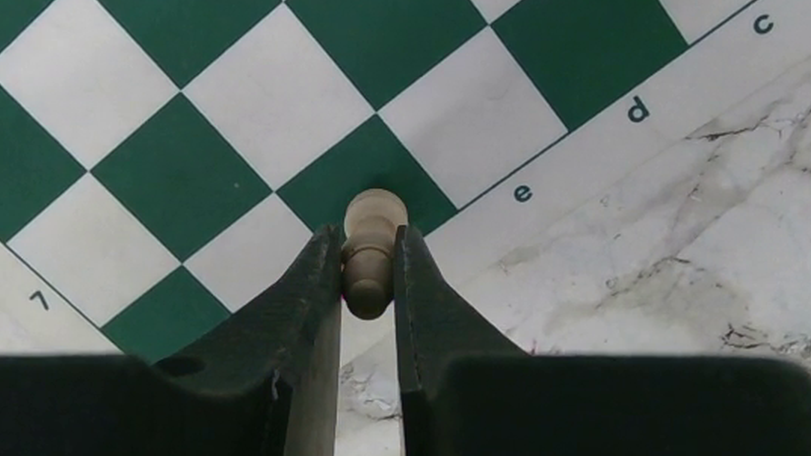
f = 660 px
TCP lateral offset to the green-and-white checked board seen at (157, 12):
left by 5.4 cm
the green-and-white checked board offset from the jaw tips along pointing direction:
5.4 cm
